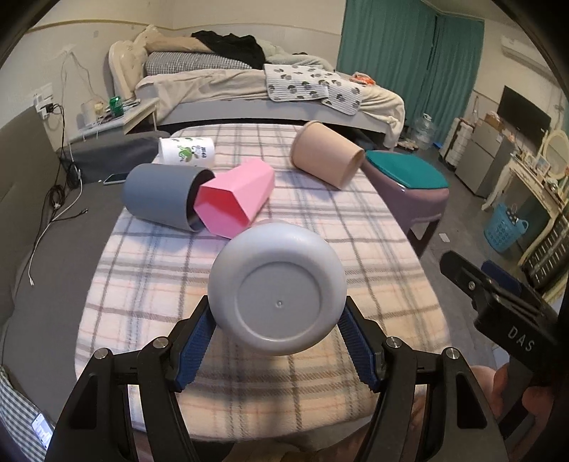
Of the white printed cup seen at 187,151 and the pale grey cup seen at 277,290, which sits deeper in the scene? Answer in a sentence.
Of the two, the white printed cup seen at 187,151 and the pale grey cup seen at 277,290, the farther is the white printed cup.
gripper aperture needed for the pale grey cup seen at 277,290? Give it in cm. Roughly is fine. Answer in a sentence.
To grasp the pale grey cup seen at 277,290, the gripper must open about 6 cm.
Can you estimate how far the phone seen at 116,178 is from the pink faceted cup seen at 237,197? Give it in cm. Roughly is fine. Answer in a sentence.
Going straight from the pink faceted cup seen at 237,197 to the phone covers 74 cm.
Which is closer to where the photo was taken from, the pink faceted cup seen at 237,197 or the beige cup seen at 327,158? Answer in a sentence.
Comparing how far the pink faceted cup seen at 237,197 and the beige cup seen at 327,158 are from the camera, the nearer is the pink faceted cup.
